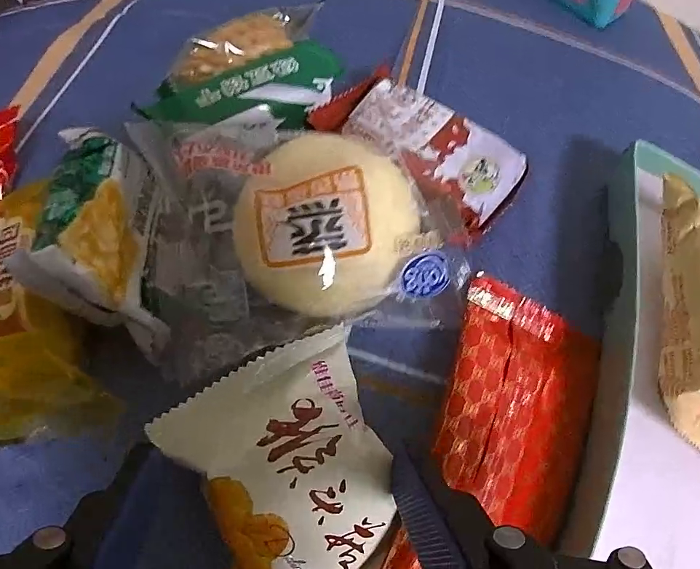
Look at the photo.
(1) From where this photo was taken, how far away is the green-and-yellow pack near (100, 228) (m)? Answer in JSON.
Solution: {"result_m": 0.110}
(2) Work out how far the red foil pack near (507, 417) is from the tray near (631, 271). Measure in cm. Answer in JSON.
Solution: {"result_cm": 6.9}
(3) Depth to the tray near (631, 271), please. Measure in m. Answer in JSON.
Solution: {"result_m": 0.135}
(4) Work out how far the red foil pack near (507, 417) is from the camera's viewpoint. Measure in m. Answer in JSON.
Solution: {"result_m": 0.125}
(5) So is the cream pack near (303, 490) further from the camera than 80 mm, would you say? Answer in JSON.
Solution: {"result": true}
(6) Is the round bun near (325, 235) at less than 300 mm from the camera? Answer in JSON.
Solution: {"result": true}
